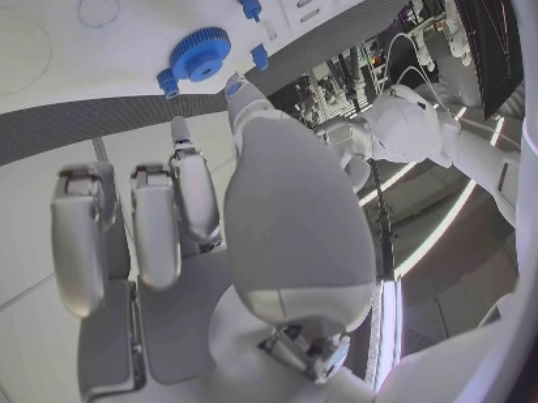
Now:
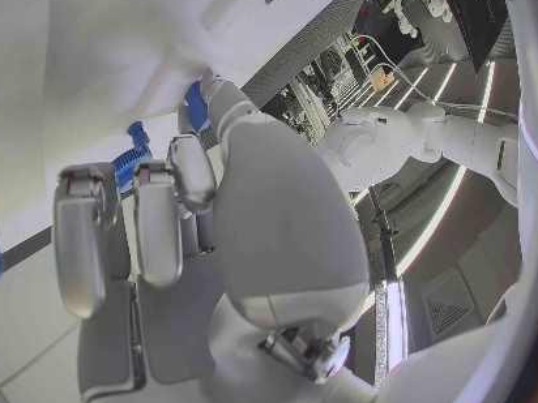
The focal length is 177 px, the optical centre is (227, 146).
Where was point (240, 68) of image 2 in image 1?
[327, 2]
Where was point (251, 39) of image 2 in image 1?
out of view
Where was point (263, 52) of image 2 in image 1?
out of view
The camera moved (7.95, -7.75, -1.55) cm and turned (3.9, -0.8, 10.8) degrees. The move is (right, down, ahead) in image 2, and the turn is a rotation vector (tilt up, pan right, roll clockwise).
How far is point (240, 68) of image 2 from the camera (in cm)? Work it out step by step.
Match in image 1: (327, 2)
Lens distortion: too large to triangulate
Depth: about 18.8 cm
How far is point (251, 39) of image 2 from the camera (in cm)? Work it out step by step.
Match in image 1: out of view, so can't triangulate
Depth: about 14.5 cm
